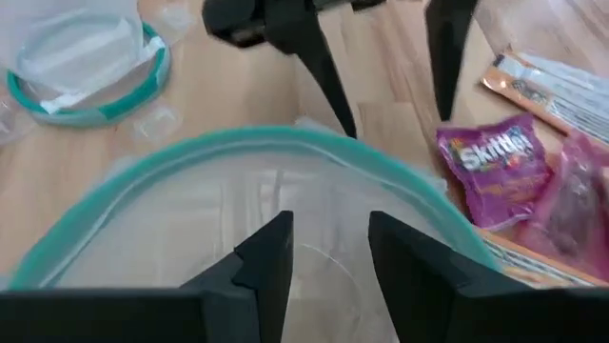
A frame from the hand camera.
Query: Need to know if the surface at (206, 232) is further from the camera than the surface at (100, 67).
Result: nope
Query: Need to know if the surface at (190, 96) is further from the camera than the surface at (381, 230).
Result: yep
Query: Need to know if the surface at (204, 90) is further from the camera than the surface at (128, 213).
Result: yep
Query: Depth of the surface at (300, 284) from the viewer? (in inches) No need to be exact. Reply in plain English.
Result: I'd estimate 7 inches.
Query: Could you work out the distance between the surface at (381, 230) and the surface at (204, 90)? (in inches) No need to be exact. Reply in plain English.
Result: I'd say 7 inches.
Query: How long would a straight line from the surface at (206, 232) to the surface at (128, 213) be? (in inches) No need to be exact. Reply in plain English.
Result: Estimated: 2 inches.
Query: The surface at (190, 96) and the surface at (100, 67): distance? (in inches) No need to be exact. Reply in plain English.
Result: 3 inches or so.
